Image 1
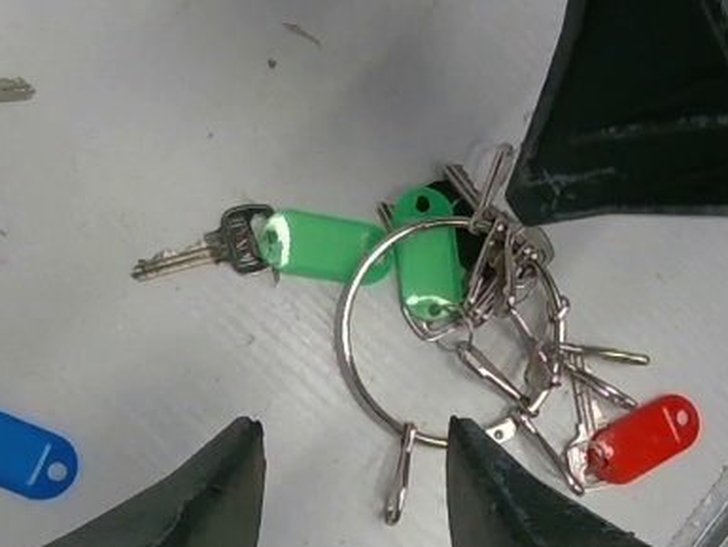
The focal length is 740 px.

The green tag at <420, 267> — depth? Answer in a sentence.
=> It's roughly 268 millimetres from the lens.
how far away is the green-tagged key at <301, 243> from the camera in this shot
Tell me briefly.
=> Depth: 262 millimetres.
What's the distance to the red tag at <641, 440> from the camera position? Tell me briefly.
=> Maybe 274 millimetres.
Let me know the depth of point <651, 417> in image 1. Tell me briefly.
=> Looks like 278 millimetres.
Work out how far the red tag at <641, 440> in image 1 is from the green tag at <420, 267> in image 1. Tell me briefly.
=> Straight line: 106 millimetres.
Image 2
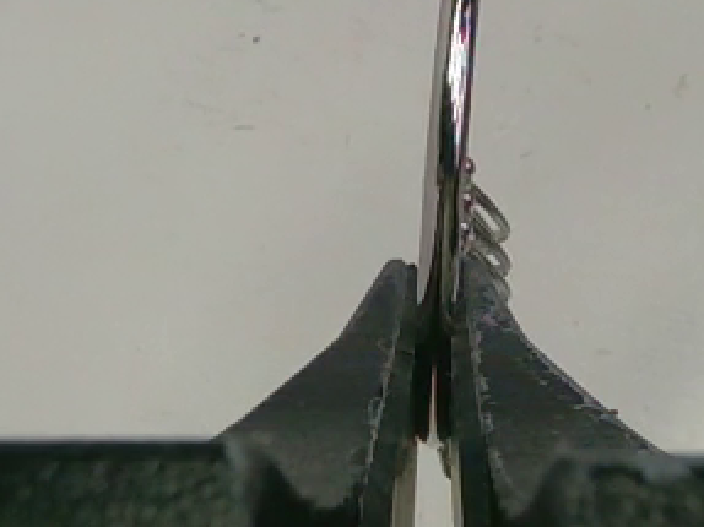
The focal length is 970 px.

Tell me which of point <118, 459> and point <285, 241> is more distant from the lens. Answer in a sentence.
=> Point <285, 241> sits farther back.
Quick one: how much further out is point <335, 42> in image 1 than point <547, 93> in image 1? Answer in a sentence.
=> That's about 110 millimetres.
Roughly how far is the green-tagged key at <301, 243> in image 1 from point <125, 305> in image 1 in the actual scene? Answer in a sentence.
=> It's about 64 millimetres.
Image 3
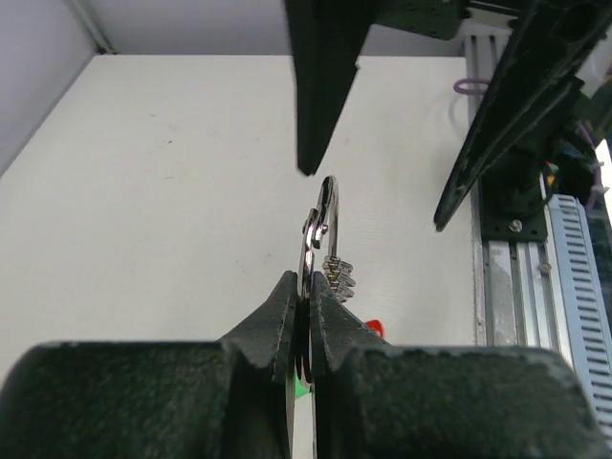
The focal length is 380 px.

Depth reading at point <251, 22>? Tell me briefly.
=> Looks like 680 millimetres.
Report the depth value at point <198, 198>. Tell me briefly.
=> Roughly 516 millimetres.
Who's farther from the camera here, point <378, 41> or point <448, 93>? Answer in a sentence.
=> Point <378, 41> sits farther back.
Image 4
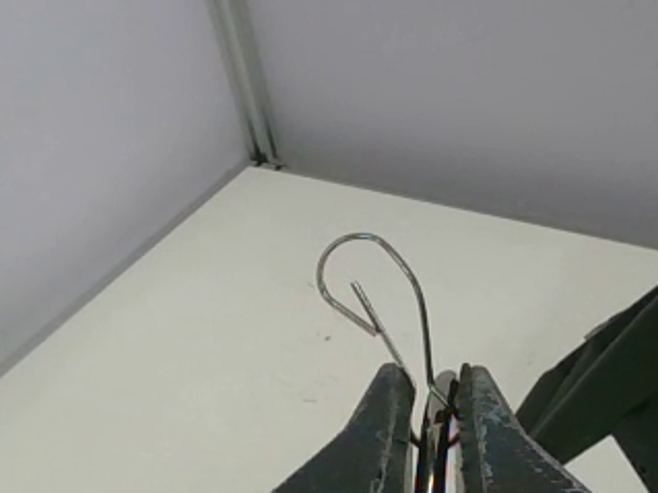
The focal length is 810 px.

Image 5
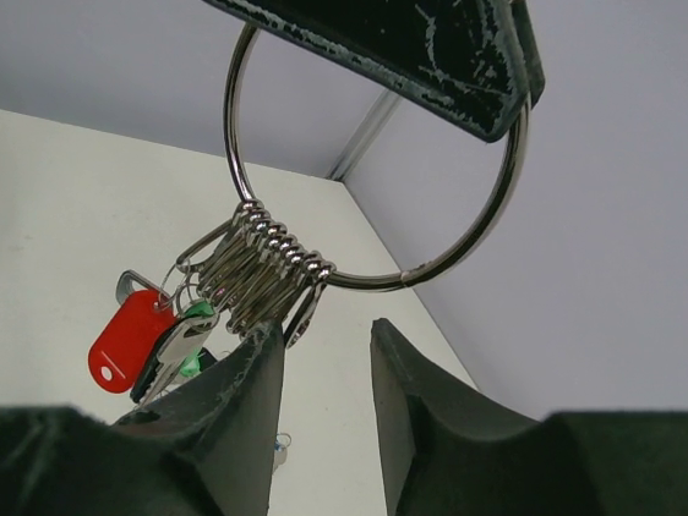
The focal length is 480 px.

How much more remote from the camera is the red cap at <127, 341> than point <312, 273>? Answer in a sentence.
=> The red cap at <127, 341> sits 23 millimetres further back.
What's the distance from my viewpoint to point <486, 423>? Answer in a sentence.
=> It's roughly 70 millimetres from the lens.
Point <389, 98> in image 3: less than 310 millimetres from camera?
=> No.
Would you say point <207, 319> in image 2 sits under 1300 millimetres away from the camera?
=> Yes.
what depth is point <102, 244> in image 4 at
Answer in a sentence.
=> It's about 889 millimetres away.
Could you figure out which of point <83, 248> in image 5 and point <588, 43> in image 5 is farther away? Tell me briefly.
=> Farther: point <588, 43> in image 5
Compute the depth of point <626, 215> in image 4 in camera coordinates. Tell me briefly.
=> About 801 millimetres.
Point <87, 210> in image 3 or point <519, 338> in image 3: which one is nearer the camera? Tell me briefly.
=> Closer: point <519, 338> in image 3
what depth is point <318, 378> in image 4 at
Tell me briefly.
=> Approximately 698 millimetres.
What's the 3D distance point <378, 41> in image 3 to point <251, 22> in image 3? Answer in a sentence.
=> It comes to 233 millimetres.
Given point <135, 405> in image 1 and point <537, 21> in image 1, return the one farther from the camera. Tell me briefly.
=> Point <537, 21> in image 1.
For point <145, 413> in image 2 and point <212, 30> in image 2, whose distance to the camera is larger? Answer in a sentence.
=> It would be point <212, 30> in image 2.
